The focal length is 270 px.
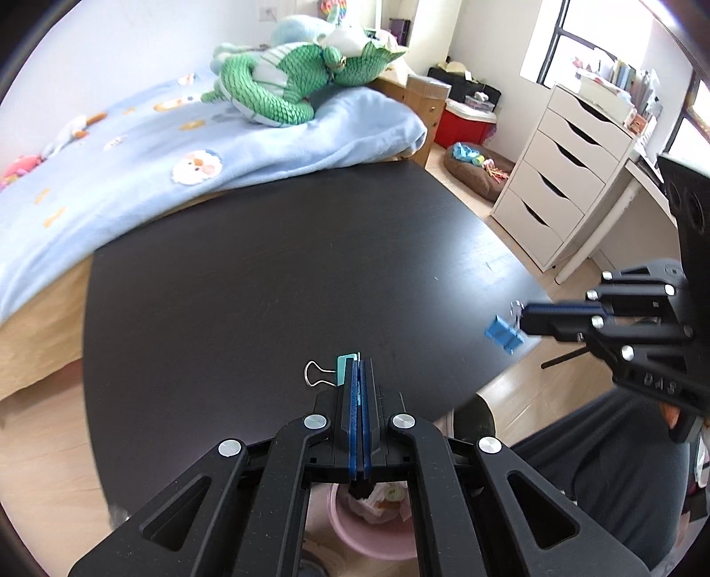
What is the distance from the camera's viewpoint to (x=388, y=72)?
1.616 ft

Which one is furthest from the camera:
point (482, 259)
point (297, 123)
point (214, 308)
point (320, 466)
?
point (297, 123)

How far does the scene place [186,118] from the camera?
0.504 m

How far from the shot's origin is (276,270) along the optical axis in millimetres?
287

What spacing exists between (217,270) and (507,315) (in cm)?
34.1

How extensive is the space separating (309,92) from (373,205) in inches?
12.03

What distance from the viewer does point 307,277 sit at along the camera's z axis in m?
0.288

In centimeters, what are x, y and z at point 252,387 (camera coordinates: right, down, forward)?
(-9.1, 7.5, 21.6)

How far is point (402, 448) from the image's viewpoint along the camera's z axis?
72 mm

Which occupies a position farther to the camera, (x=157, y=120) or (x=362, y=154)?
(x=157, y=120)

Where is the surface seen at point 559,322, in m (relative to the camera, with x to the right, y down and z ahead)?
(0.112, 0.012, 0.121)

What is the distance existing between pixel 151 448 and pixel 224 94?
20.39 inches

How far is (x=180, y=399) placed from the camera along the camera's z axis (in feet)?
0.644

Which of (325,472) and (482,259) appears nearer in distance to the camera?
(325,472)

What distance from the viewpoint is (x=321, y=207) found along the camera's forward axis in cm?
35.6

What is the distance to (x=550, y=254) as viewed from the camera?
2.860ft

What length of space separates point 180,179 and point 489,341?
1.535 feet

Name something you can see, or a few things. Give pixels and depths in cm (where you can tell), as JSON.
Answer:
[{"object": "black round table", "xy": [266, 266], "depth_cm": 28.8}, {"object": "teal binder clip", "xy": [341, 369]}, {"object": "green plush toy", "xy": [284, 89], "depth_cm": 37.5}, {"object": "light blue blanket", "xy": [222, 147], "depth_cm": 35.0}]
